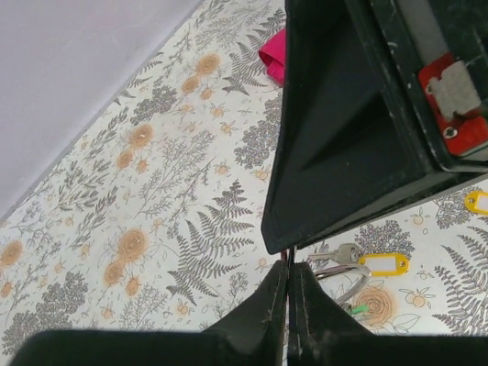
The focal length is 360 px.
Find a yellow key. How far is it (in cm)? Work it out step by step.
Location: (383, 265)
Edges: (363, 265), (408, 265)
Span in the image = 408 − 363 = 45 px
Real span ≈ 4.3 cm
Depth = focal length × real span / span in the image = 360 × 4.3 / 45 = 34.4 cm
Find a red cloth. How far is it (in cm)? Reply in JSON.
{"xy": [271, 54], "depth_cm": 46.3}
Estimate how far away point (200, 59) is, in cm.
54.4
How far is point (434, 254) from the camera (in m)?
0.342
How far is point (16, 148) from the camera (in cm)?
54.5
